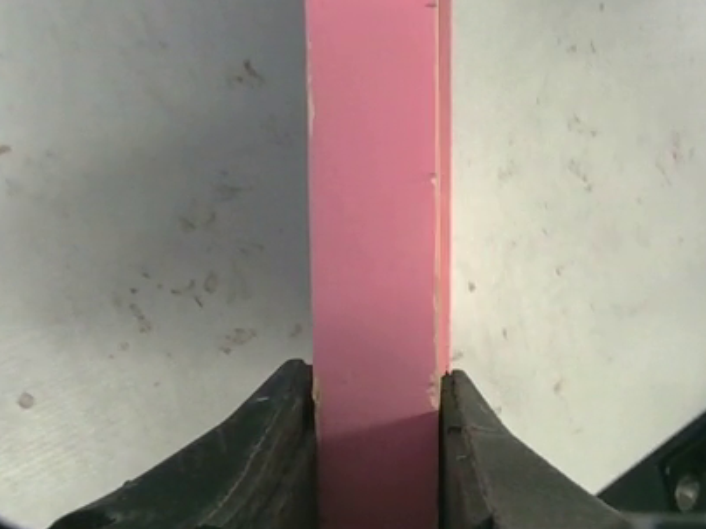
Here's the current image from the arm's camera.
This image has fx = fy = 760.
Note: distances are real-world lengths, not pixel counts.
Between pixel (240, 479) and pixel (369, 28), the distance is 2.6 inches.
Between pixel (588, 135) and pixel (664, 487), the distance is 11.5 inches.
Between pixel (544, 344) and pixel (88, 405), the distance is 11.7 inches.
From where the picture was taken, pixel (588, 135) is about 20.5 inches away.
